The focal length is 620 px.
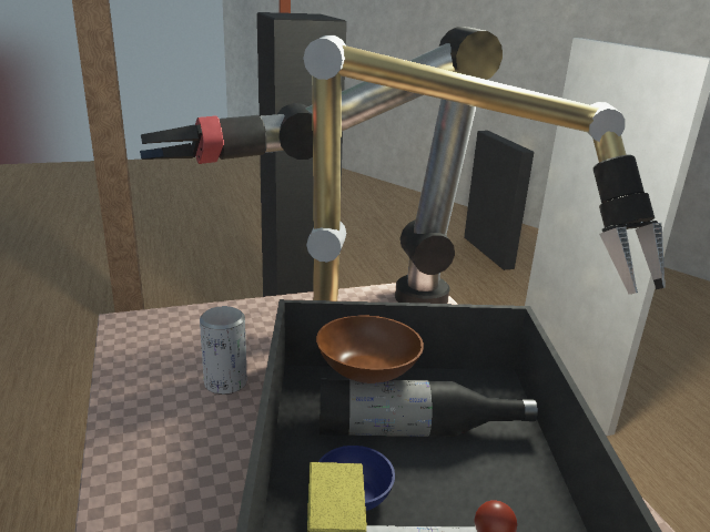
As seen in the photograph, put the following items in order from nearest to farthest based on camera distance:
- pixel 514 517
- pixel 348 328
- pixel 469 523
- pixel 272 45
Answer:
pixel 514 517 → pixel 469 523 → pixel 348 328 → pixel 272 45

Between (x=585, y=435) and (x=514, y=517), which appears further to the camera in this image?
(x=585, y=435)

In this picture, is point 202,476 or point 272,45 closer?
point 202,476

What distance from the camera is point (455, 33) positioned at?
1045 millimetres

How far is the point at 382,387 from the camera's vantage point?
0.843m

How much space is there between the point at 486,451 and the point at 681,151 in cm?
125.1

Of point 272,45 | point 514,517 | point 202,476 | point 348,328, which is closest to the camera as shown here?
point 514,517

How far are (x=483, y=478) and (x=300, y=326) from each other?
1.181 ft

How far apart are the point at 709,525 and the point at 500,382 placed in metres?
1.236

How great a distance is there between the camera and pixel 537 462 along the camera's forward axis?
2.725 feet

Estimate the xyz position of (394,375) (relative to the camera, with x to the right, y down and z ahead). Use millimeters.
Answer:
(52, 144, 816)

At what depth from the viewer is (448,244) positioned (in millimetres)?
1157

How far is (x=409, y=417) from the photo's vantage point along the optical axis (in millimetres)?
826

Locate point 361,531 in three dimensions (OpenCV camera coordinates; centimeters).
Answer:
(0.6, 26.2, 60.9)

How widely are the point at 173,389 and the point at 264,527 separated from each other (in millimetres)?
311

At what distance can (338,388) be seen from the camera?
0.837 meters

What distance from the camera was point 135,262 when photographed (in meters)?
2.501

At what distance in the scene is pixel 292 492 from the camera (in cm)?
76.4

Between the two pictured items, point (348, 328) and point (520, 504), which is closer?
point (520, 504)

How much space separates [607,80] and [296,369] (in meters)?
1.501

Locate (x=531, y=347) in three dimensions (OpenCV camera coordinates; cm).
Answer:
(27.1, 12.5, 94.5)

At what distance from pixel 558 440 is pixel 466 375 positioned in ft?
0.694

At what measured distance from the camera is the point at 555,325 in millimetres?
2330
